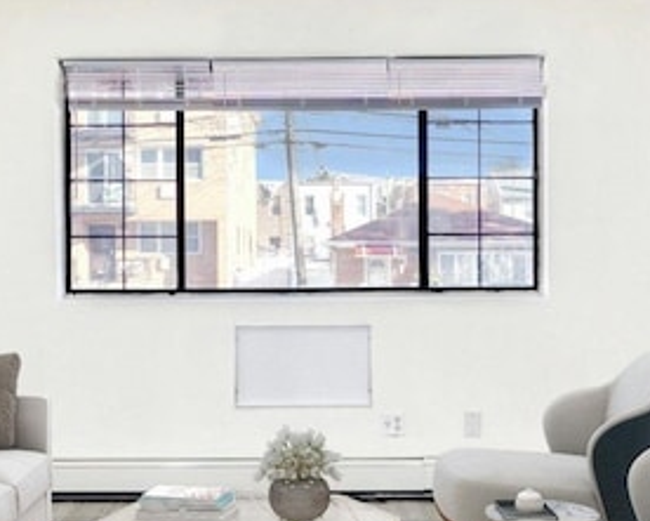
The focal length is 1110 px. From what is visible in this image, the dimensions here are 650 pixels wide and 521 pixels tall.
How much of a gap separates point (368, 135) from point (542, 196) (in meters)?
0.99

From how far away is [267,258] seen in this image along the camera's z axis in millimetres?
6012

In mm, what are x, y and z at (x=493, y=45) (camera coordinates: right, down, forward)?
(901, -1148, 5940)

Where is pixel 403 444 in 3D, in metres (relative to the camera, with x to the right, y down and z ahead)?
(0.42, 0.98, 5.91)

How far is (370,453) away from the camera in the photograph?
5.90m

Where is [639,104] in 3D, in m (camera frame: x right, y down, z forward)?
(1.68, -0.83, 5.93)

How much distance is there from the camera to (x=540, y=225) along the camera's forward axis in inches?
236

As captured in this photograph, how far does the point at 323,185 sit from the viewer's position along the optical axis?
601cm

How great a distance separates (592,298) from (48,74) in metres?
3.14

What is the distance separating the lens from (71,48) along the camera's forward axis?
19.4 ft

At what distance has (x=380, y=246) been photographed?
6.02 metres

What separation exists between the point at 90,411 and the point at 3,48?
6.54 ft

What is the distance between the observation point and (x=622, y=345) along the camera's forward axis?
5934 millimetres

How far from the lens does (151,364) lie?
591 cm

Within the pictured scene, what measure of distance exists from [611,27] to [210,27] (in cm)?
214

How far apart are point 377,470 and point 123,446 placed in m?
1.36

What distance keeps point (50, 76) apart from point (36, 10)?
0.36 m

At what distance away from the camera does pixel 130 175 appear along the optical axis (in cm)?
599
